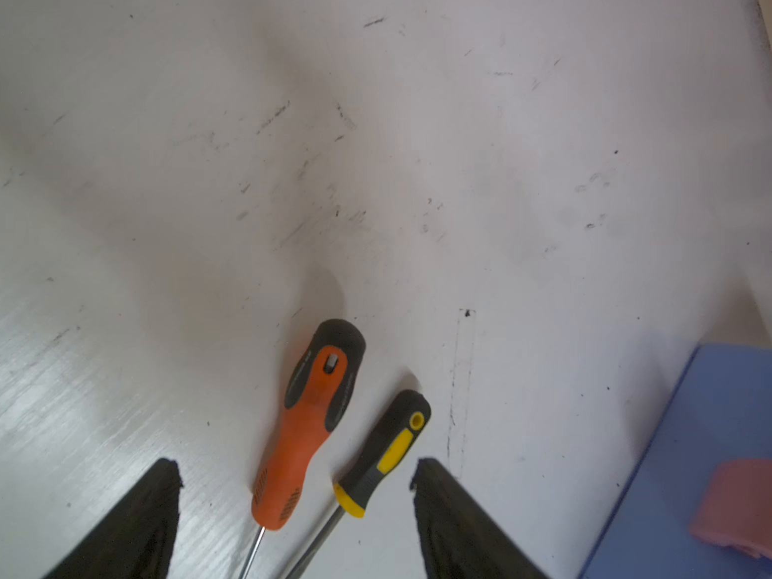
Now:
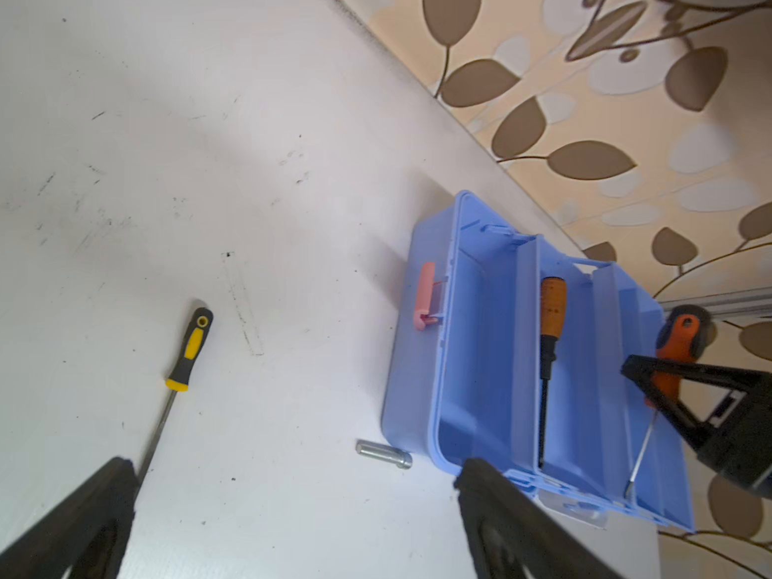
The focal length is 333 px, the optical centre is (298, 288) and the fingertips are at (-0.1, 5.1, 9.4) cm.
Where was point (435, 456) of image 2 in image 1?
out of view
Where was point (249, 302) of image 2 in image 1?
[468, 395]
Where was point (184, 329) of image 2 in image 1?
[381, 413]
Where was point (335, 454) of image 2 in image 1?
out of view
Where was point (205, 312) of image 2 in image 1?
[421, 404]
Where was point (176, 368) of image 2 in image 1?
[354, 472]
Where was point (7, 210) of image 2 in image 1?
[212, 147]
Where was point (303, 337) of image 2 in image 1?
[515, 467]
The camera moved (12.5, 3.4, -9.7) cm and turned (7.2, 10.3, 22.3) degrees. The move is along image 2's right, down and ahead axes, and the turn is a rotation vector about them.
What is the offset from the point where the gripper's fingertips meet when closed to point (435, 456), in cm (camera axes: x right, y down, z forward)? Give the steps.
Same point in image 1: out of view, so can't triangulate
Estimated depth ≈ 26.7 cm
Right of the camera ≈ 11.0 cm
Down from the camera ≈ 12.6 cm
From the fingertips = (right, down, depth) − fingertips = (11.0, 12.6, 26.7) − (-0.1, 5.1, 9.4) = (11.1, 7.5, 17.3) cm
Would the fingertips close on that exact spot? no
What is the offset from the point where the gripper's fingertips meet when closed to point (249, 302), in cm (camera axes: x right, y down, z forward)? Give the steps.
Same point in image 1: (468, 395)
Lens distortion: small
Corrected for the turn = (468, 395) rotated by (-7.2, -10.3, -22.3) degrees = (437, 372)
Shift in x = 437 − 249 = 188 px
Pixels from centre = 437 − 298 = 139 px
Depth = (focal length × move right − pixels from centre × move ahead) / shift = (333 × 12.5 − 139 × (-9.7)) / 188 = (4162.5 − (-1348.3)) / 188 = 5510.8 / 188 = 29.3 cm
Right of the camera = (x − centre x) × depth / focal length = (249 − 298) × 29.3 / 333 = -4.3 cm
Down from the camera = (y − centre y) × depth / focal length = (302 − 288) × 29.3 / 333 = 1.2 cm
From the fingertips = (right, down, depth) − fingertips = (-4.3, 1.2, 29.3) − (-0.1, 5.1, 9.4) = (-4.2, -3.9, 19.9) cm
Would the fingertips close on that exact spot? no
